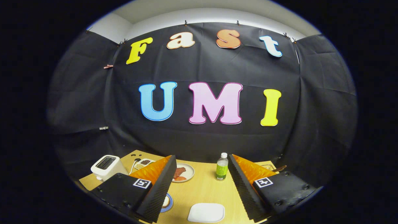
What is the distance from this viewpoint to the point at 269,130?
0.652 metres

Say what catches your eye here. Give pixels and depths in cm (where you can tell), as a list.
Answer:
- wooden worktop [201,189]: 41.3 cm
- small bottle [222,168]: 44.3 cm
- white rectangular plate [206,212]
- blue-rimmed plate [171,204]
- white toaster [106,167]

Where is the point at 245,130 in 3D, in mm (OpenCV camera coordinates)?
(318, 144, 680)

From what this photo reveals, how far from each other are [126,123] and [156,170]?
1002mm

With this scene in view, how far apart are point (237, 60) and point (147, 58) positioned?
75.3 centimetres

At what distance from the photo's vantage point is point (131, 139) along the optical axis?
88.8 cm

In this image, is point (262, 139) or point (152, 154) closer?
point (262, 139)

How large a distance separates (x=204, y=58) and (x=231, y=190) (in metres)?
0.946

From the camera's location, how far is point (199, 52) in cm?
68.2

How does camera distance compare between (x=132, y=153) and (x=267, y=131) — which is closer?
(x=267, y=131)

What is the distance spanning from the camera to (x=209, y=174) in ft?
1.825

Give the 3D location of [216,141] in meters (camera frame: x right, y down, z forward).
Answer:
(0.119, 0.239, 0.718)

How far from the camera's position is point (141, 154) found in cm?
76.4

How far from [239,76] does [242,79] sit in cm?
2.7

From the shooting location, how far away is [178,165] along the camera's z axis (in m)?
0.630

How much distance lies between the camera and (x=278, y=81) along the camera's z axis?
0.603 meters

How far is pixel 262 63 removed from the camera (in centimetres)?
61.3

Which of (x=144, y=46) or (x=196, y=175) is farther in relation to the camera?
(x=144, y=46)
